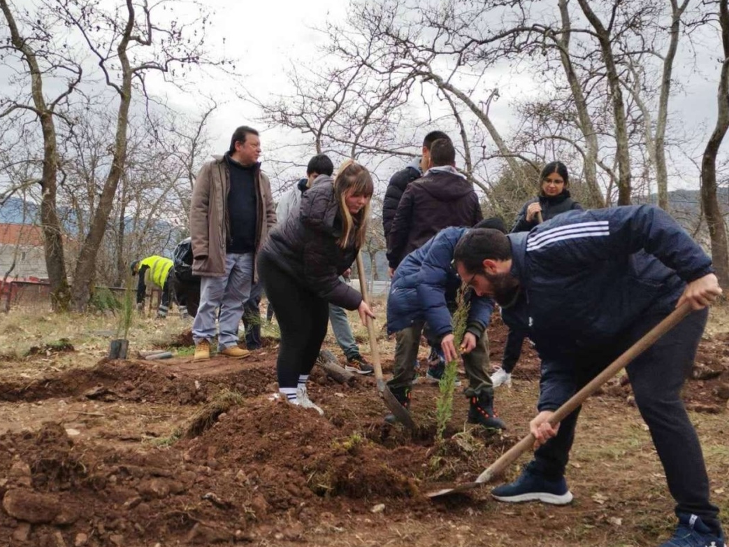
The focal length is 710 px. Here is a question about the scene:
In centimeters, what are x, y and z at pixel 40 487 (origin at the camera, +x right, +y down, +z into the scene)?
(-124, 82, 268)

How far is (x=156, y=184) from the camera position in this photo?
77.4ft

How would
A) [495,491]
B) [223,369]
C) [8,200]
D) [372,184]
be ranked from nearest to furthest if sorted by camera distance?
[495,491] → [372,184] → [223,369] → [8,200]

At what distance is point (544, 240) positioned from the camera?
2725mm

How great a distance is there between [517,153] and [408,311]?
11620 millimetres

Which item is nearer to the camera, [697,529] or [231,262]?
[697,529]

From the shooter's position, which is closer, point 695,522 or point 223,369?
point 695,522

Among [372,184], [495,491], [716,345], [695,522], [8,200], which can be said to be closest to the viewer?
[695,522]

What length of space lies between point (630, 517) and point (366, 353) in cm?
487

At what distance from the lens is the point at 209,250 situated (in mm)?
5738

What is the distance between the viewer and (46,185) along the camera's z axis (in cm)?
1347

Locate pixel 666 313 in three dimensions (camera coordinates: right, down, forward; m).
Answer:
(1.13, 0.15, 2.67)

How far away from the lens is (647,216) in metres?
2.50

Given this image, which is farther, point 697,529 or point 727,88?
point 727,88

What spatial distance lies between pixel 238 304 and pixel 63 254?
28.5ft

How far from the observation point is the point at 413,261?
4023 millimetres

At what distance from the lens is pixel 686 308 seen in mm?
2456

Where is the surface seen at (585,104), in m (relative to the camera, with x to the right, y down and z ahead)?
(4.45, -3.40, 14.30)

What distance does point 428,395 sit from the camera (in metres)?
5.25

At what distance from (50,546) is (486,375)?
260cm

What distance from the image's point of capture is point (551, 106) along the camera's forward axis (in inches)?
566

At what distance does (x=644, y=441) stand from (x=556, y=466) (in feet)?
4.57

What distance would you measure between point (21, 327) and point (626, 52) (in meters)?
12.2
